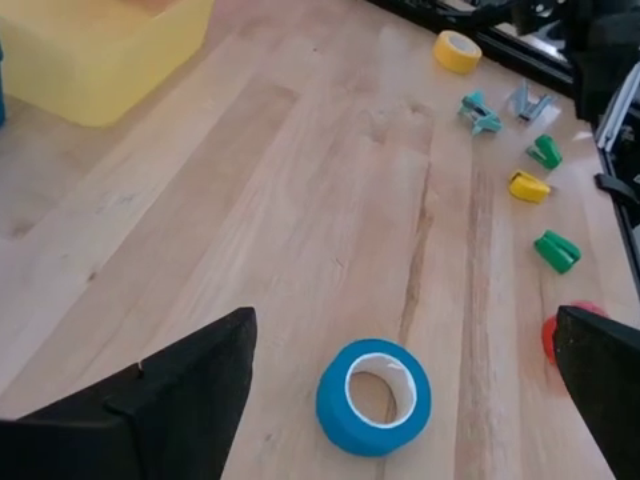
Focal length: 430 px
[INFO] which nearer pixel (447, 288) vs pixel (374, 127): Pixel (447, 288)
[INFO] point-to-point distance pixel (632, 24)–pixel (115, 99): 397 mm
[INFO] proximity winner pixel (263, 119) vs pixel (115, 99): Pixel (115, 99)
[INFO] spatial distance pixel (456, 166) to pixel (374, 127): 92 mm
